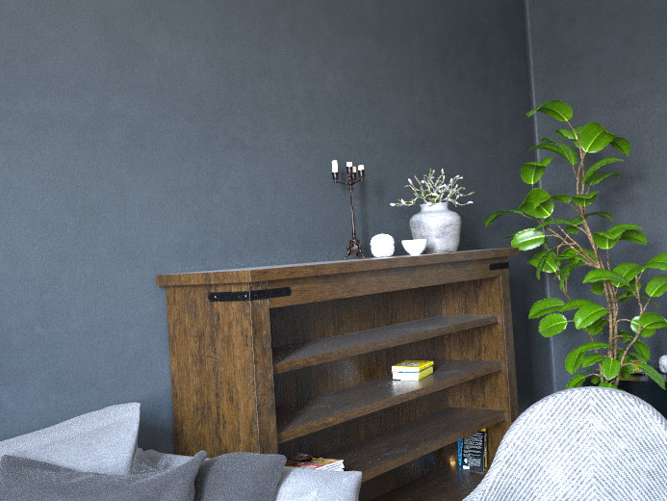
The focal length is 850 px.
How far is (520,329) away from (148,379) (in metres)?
2.87

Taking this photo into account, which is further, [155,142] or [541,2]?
[541,2]

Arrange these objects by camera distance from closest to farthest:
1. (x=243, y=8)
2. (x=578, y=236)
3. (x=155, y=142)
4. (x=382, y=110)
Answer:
(x=155, y=142) < (x=243, y=8) < (x=382, y=110) < (x=578, y=236)

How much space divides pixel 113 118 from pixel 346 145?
1.31 meters

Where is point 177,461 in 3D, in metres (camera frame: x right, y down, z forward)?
(-0.48, 0.65, 2.69)

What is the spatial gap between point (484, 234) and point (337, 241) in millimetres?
1392

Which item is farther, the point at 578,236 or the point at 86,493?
the point at 578,236

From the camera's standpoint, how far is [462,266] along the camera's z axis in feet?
12.7

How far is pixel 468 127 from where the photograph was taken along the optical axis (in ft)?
15.9

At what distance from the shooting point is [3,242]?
2569 millimetres

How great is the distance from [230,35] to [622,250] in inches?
118

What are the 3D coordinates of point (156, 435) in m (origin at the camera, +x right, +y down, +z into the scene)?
(-0.61, 0.63, 2.98)

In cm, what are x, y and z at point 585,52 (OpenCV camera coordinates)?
(159, -125, 531)

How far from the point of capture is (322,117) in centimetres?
380

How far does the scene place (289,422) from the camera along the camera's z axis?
307cm

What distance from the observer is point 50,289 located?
8.81 ft

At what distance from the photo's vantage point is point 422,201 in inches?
174

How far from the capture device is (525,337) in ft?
17.3

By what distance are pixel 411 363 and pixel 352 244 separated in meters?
0.64

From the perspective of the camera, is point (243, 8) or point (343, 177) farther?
point (343, 177)

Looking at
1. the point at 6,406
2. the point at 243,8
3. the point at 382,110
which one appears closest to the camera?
the point at 6,406

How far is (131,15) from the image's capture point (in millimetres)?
2983

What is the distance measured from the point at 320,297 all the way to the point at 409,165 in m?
1.48
